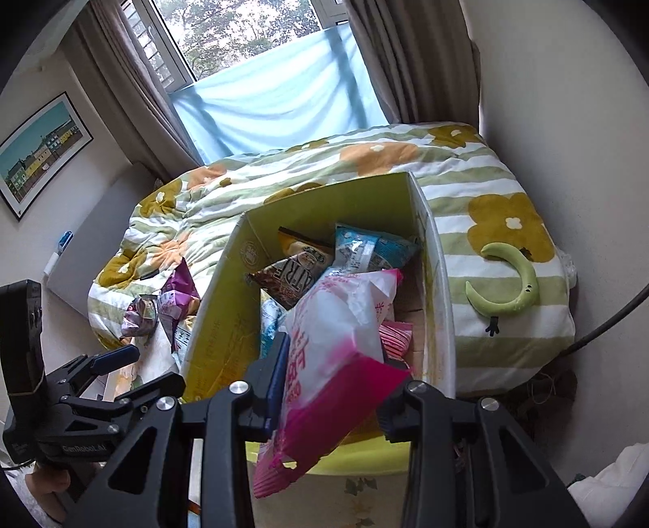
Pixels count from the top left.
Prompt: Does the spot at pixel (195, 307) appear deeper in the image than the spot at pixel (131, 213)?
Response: no

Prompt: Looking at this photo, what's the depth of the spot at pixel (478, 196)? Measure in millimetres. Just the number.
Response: 579

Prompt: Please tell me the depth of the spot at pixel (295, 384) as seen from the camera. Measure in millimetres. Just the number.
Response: 85

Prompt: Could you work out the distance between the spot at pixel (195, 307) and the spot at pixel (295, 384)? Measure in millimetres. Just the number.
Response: 323

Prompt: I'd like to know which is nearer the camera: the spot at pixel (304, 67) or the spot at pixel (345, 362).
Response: spot at pixel (345, 362)

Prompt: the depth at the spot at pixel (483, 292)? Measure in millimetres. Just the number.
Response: 441

